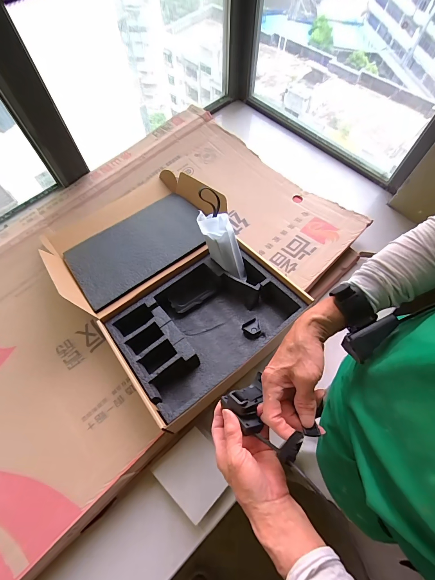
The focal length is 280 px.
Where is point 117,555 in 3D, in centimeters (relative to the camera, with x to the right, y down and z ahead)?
(-19.1, 50.6, 54.0)

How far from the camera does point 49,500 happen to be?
518 millimetres

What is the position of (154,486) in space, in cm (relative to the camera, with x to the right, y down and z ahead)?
(-13.3, 41.2, 59.5)

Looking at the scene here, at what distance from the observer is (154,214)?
775 mm

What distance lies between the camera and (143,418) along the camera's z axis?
22.24 inches

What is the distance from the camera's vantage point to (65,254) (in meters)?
0.74

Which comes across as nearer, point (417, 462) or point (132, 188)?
point (417, 462)

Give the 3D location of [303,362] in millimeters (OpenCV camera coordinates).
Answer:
(110, 92, 363)

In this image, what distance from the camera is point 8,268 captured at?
0.73 m

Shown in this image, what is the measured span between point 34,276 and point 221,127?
75.4 cm

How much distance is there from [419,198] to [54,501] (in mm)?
1085

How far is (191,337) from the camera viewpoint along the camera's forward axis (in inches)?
25.16

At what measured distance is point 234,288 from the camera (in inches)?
27.14

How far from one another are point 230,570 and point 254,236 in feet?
4.45

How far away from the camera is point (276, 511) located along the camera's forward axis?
0.34m

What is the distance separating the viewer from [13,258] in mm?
742

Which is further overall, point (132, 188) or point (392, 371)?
point (132, 188)

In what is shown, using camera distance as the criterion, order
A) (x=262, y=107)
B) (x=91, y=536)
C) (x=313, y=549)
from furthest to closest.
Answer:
(x=262, y=107) > (x=91, y=536) > (x=313, y=549)

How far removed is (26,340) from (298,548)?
676mm

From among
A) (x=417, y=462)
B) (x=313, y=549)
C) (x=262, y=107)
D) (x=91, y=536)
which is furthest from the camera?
(x=262, y=107)

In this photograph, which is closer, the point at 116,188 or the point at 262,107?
the point at 116,188

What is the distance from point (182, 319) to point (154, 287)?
0.330ft

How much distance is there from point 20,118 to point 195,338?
0.67 meters
